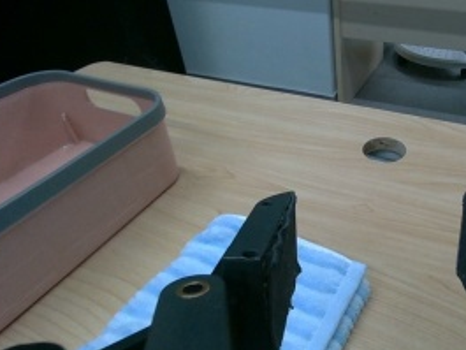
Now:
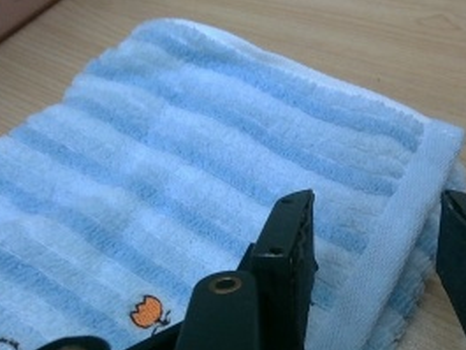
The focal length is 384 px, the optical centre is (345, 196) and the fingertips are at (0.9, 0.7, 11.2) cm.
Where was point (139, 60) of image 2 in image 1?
[221, 235]
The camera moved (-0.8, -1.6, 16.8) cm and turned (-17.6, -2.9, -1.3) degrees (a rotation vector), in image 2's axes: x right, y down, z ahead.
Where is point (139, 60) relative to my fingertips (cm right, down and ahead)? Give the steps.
In image 1: (221, 235)
Lens distortion: small
Corrected for the turn = (221, 235) rotated by (17.6, 2.9, 1.3) degrees = (241, 113)
Parallax in x = 241 - 139 = 102 px
Pixels from centre = 241 - 345 = -104 px
Depth = (focal length * move right - pixels from centre * move ahead) / parallax = (384 * (-0.8) - (-104) * 16.8) / 102 = (-307.2 - (-1747.2)) / 102 = 1440 / 102 = 14.1 cm
Right of the camera = (x - centre x) * depth / focal length = (139 - 345) * 14.1 / 384 = -7.6 cm
Down from the camera = (y - centre y) * depth / focal length = (60 - 196) * 14.1 / 384 = -5.0 cm
Offset = (right, down, depth) - fingertips = (-7.6, -5.0, 14.1) - (0.9, 0.7, 11.2) = (-8.5, -5.7, 2.9) cm
Would the fingertips close on that exact spot? no
